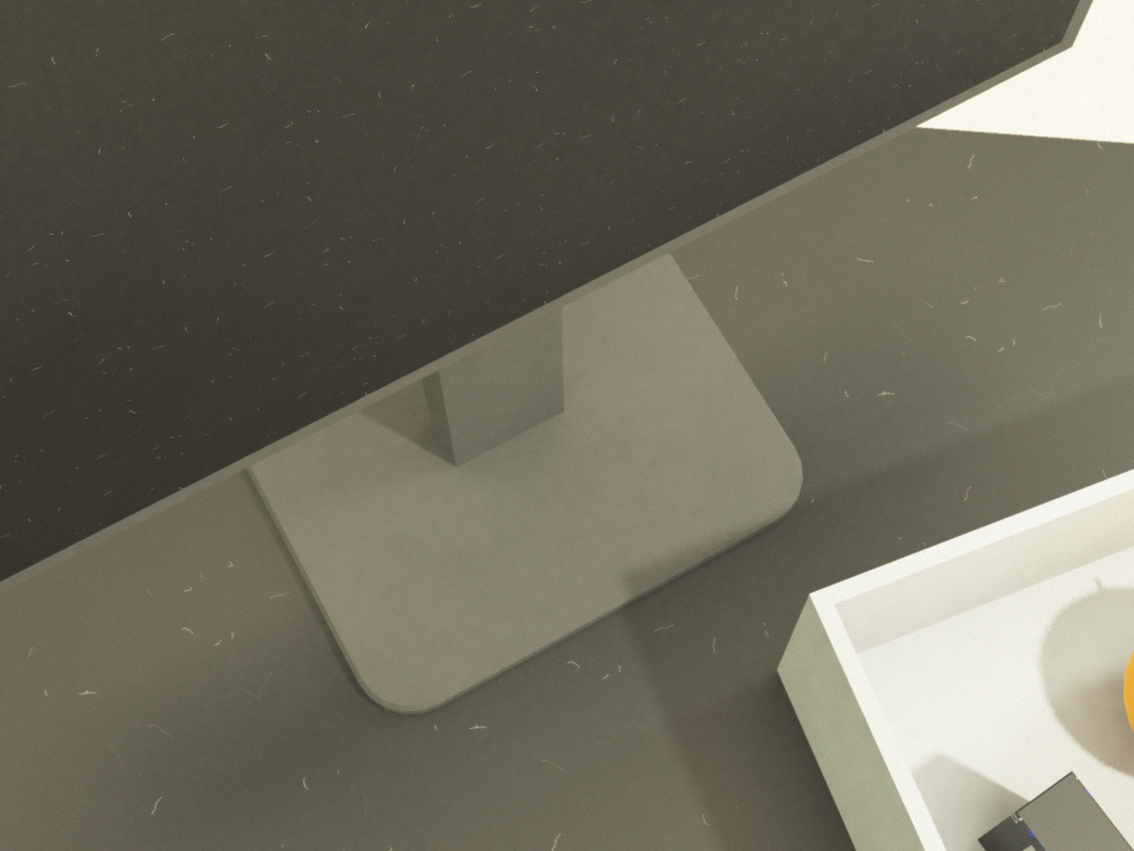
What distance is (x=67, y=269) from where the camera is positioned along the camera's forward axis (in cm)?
49.3

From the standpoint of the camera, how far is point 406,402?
824mm

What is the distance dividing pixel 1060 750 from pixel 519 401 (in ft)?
0.900

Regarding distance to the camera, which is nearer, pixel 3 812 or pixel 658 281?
pixel 3 812

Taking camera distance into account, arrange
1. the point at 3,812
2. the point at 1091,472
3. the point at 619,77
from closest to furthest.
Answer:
the point at 619,77, the point at 3,812, the point at 1091,472

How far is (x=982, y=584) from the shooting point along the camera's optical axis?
29.62 inches

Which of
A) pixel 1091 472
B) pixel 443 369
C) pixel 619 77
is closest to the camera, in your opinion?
pixel 619 77

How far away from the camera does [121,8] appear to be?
412mm

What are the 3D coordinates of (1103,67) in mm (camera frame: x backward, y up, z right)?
(-1727, 340, 510)

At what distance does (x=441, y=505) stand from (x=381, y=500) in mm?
27

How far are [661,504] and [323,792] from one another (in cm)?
19.2

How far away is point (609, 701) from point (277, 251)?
0.313 metres

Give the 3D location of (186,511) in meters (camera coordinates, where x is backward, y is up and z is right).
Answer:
(-0.817, -0.038, -0.171)

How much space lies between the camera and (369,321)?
617 millimetres

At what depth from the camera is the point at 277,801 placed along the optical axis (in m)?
0.770

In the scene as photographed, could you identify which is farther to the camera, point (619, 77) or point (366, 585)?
point (366, 585)

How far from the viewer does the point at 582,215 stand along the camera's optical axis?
2.069 feet

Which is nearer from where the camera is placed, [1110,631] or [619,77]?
[619,77]

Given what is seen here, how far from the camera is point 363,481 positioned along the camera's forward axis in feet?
2.660

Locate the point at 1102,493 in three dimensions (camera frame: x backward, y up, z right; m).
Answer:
(-0.690, -0.026, 0.203)

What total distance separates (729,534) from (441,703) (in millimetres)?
146

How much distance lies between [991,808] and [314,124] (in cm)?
43.9

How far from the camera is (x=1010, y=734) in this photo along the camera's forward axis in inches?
30.52
